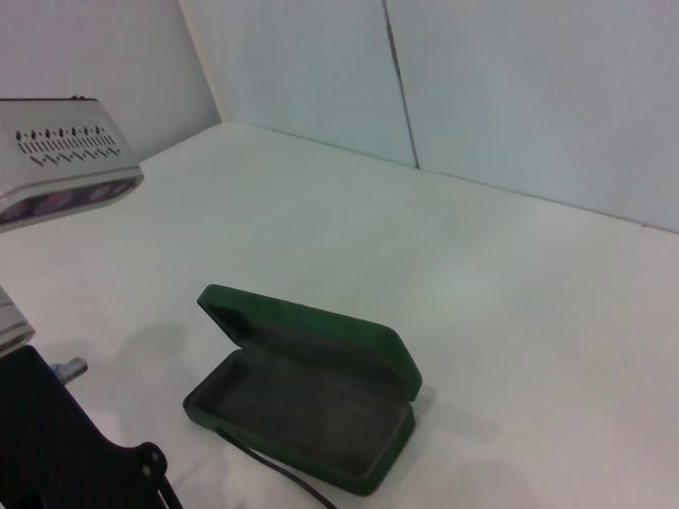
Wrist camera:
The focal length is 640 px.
What's the range from the camera to the surface at (494, 70)? 55.5cm
Guess how far the surface at (128, 382) is from the lens. 52.4cm
closer one? the surface at (574, 405) / the surface at (261, 266) the surface at (574, 405)
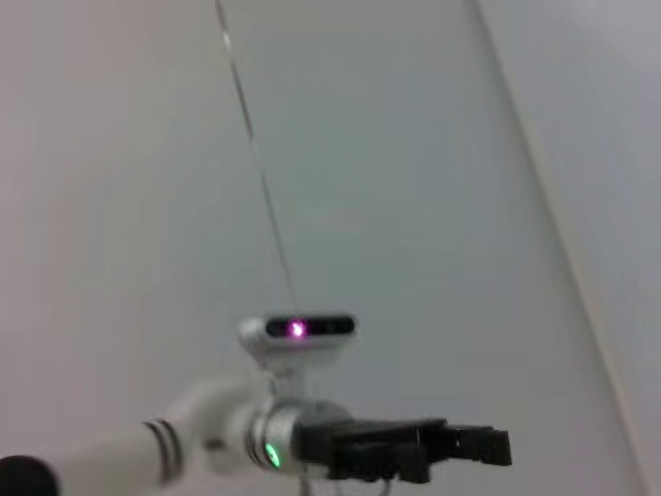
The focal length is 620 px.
What's the range from the camera to the surface at (452, 393)? 77.6cm
Guess how far the surface at (374, 95) is from the lens. 83.0cm
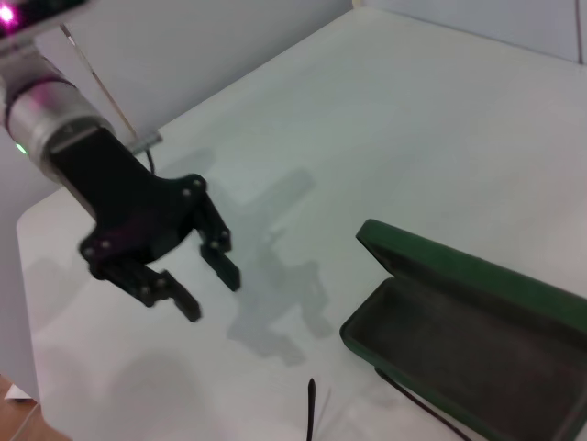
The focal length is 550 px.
What's the range from the camera to the surface at (486, 389)? 34.7cm
Guess how far the surface at (189, 163) is from the lens. 69.8cm
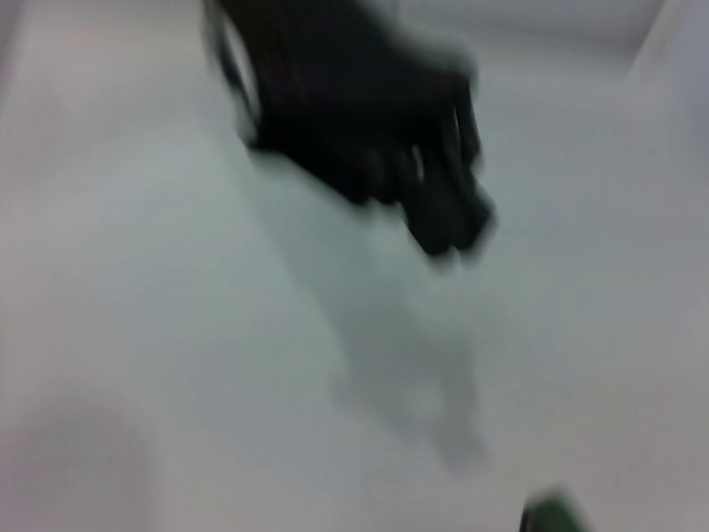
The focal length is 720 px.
What's the range from the camera to the surface at (496, 249)? 54.5cm
Guess how far the surface at (603, 63) is from the lens. 79.1cm
